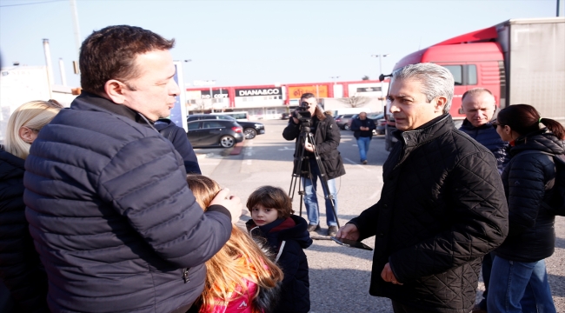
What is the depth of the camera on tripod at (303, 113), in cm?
496.1
